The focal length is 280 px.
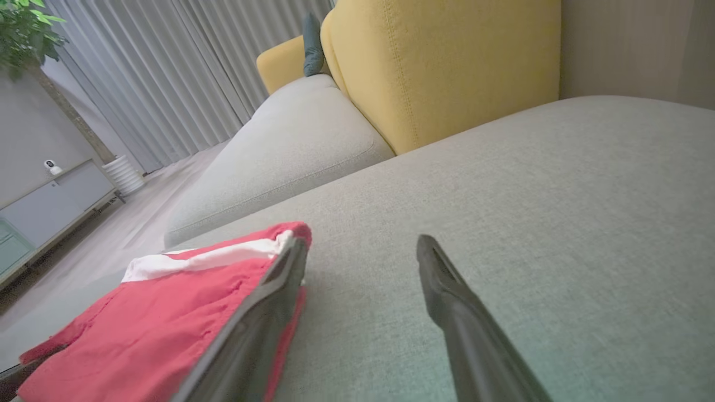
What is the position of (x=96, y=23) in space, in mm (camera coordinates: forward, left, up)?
(2718, 2750, 2112)

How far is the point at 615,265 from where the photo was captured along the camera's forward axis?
15.5 cm

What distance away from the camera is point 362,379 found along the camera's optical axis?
0.503 ft

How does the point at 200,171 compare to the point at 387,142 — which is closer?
the point at 387,142

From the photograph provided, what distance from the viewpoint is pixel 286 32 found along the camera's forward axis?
309.0 centimetres

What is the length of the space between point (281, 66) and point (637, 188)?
2.752 m

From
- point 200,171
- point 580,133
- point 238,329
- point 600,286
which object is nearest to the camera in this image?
point 238,329

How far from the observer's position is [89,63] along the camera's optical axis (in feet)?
9.470

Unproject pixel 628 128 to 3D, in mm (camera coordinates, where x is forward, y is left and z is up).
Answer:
(257, -264, 93)

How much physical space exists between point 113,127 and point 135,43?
1027 millimetres

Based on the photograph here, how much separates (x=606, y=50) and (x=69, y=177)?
10.921 ft

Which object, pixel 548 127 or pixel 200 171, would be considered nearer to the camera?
pixel 548 127

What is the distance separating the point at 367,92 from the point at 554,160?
0.563 m

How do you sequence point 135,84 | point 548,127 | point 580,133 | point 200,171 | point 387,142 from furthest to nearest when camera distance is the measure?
point 135,84, point 200,171, point 387,142, point 548,127, point 580,133

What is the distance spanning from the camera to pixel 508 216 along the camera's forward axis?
0.696 feet

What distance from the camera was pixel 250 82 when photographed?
3.285 metres

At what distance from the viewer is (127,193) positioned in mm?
2884

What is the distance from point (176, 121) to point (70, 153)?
110.8cm

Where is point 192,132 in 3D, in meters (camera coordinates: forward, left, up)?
(3.443, 2.089, 1.146)

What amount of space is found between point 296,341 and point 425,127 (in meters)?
0.438

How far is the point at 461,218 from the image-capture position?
0.747 ft

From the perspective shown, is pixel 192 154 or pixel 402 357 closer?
pixel 402 357

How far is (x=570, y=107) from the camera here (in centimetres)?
34.8
